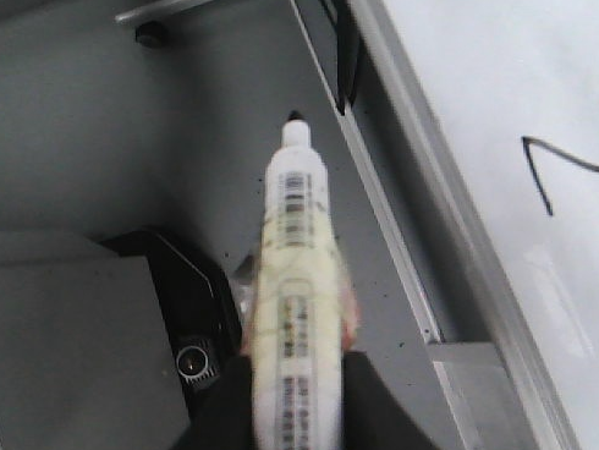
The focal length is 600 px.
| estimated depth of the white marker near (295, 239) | 117 millimeters. |
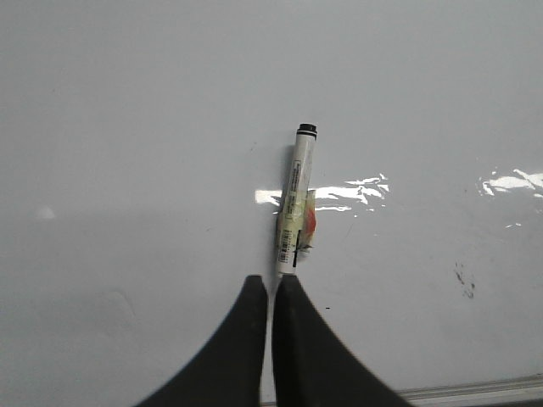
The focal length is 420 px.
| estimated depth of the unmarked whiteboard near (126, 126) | 323 millimeters. |
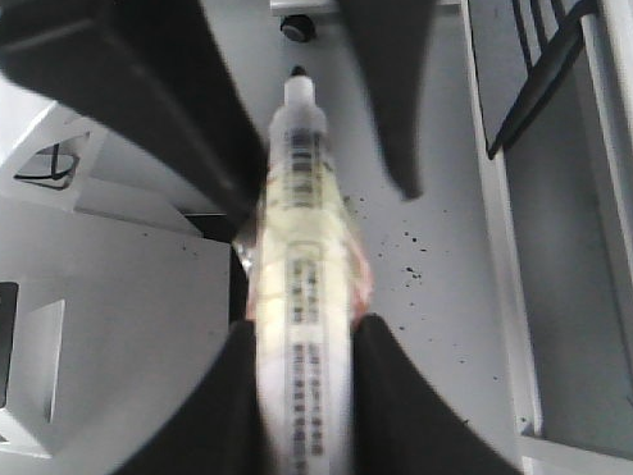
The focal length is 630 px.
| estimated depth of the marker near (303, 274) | 105 millimeters. |
